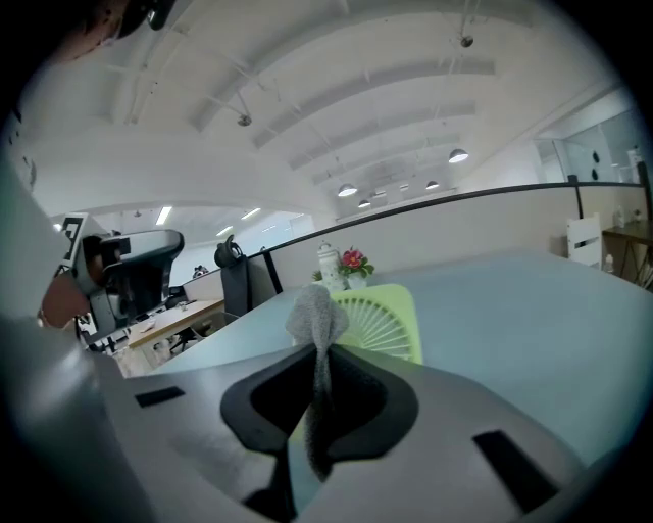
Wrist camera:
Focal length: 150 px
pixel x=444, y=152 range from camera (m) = 3.600
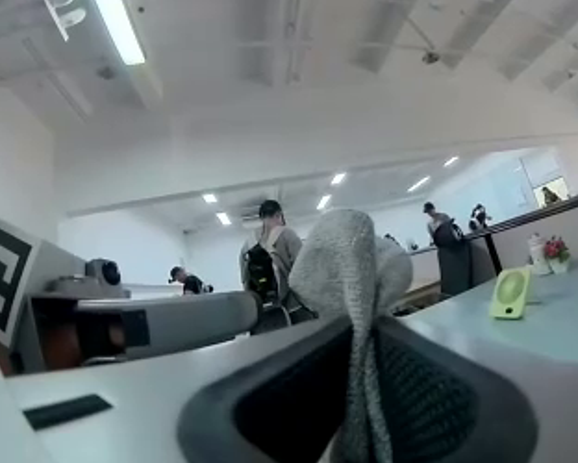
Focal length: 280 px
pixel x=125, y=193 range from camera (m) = 3.003
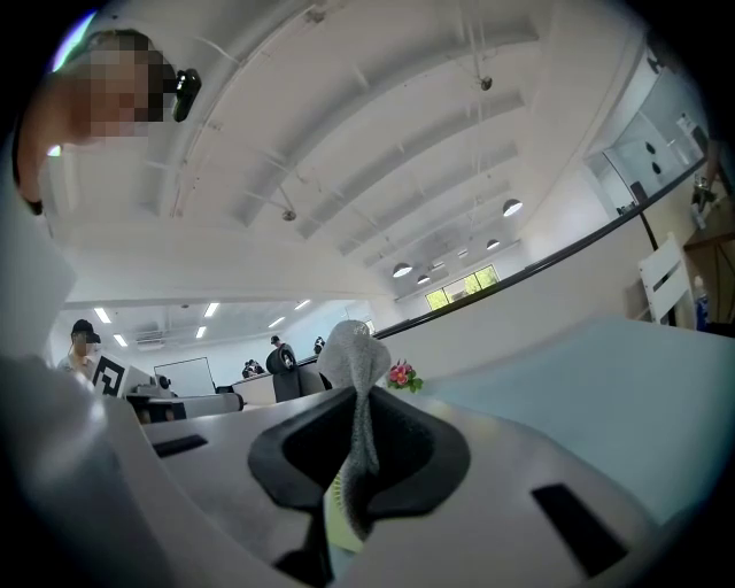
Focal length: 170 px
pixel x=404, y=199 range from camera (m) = 3.890
